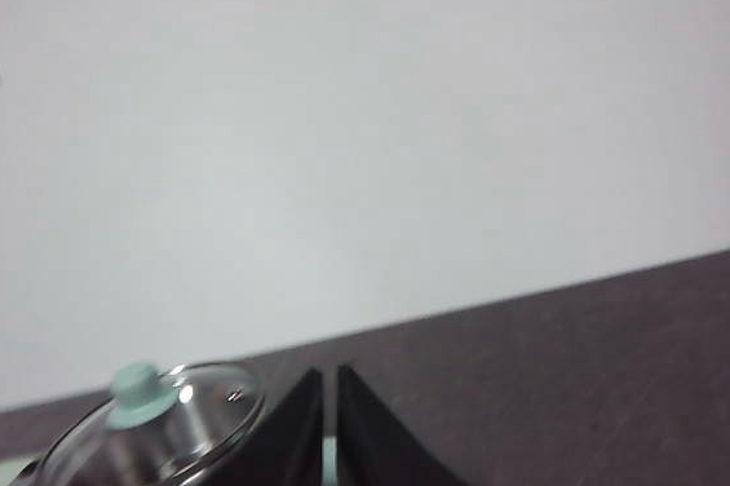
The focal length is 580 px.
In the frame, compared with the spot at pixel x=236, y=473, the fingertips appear higher.
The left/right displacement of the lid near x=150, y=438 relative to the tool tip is 10.8 cm left.
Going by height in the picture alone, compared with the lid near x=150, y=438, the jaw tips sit higher.
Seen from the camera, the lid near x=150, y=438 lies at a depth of 35.7 cm.
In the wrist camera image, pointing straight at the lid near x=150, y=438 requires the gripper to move down.
